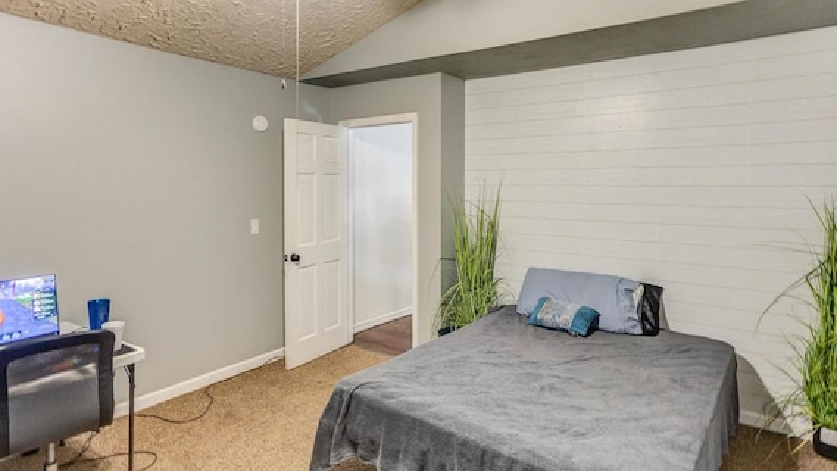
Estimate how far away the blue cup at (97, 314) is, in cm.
304.1
